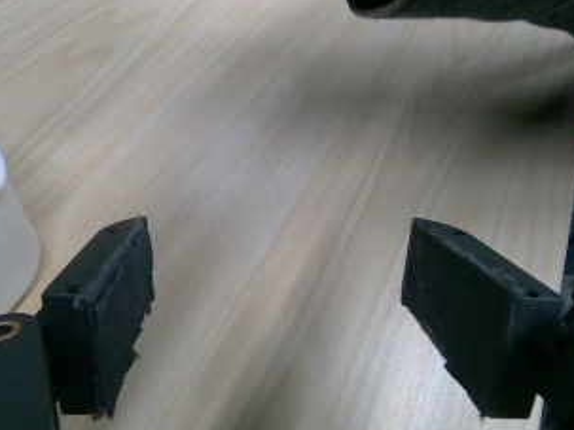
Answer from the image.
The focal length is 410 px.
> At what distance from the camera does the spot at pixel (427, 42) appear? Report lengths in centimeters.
25.2cm
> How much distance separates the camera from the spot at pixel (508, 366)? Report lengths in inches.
2.9in
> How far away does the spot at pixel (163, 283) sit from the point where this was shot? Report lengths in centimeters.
15.2cm
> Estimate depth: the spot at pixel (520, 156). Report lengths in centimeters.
21.2cm
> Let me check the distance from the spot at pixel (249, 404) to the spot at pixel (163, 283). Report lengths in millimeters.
53mm
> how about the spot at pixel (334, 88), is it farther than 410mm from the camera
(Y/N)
N
